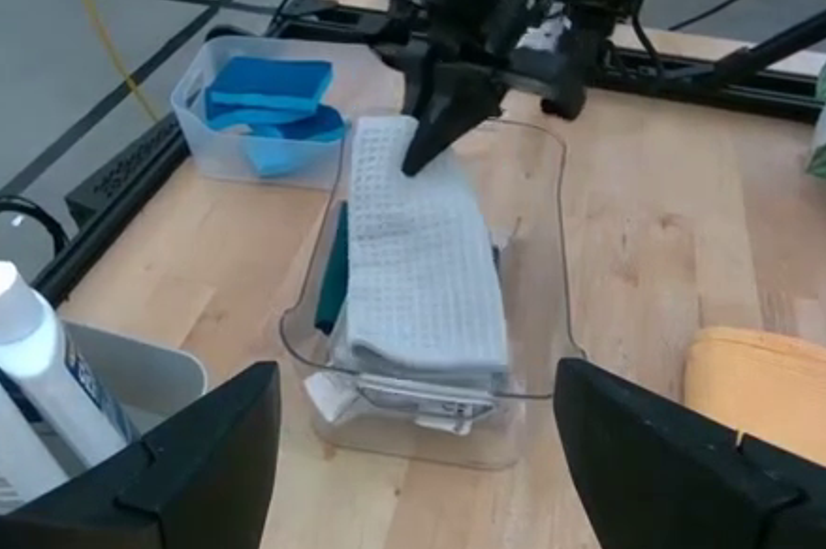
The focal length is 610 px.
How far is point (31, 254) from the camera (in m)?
1.617
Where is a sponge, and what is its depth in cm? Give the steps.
Location: (279, 85)
Edge pixels: (213, 81), (328, 87)
Apparent size = √((328 − 213)² + (87 − 81)²) = 115 px
Real size ≈ 11.3 cm
Distance from the camera = focal length × real size / apparent size = 610 × 11.3 / 115 = 59.9 cm
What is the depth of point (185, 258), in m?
0.520
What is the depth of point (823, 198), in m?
0.574
